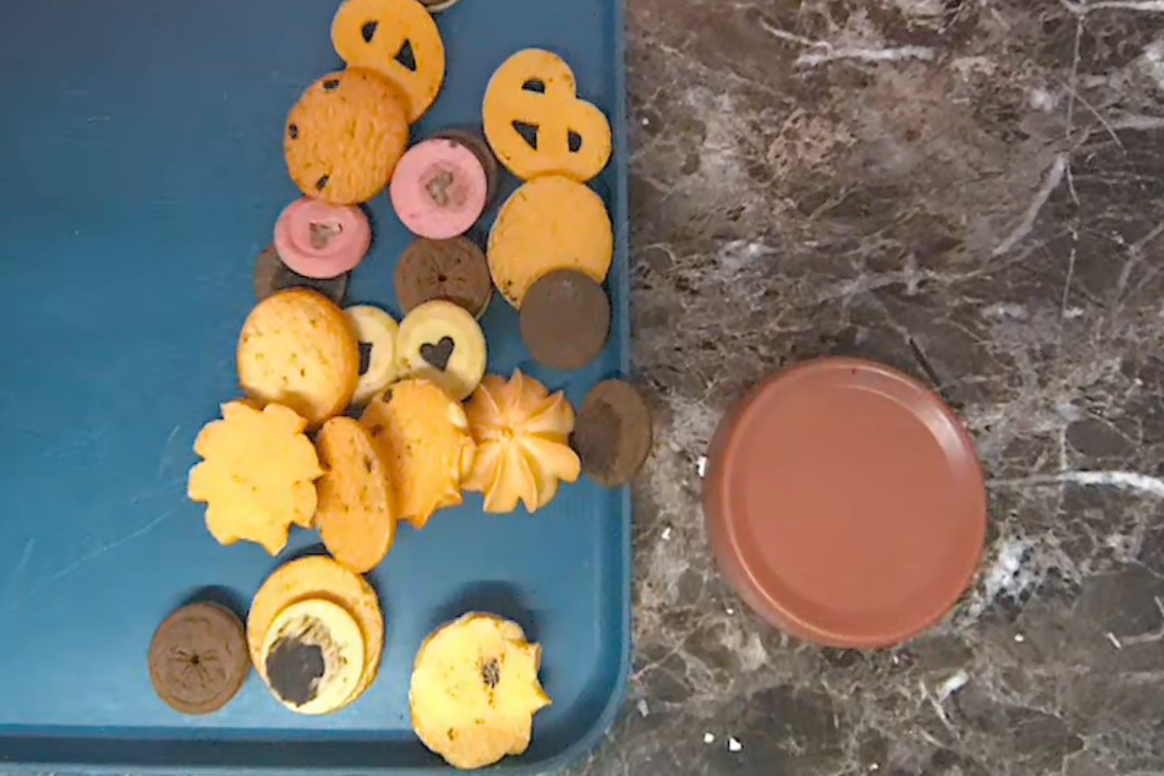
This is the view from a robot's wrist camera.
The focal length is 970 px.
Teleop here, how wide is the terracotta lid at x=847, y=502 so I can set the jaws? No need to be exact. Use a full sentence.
The breadth of the terracotta lid at x=847, y=502 is about 8 cm.
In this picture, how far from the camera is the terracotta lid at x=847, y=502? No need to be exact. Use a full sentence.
From where the picture was taken, the terracotta lid at x=847, y=502 is about 29 cm away.
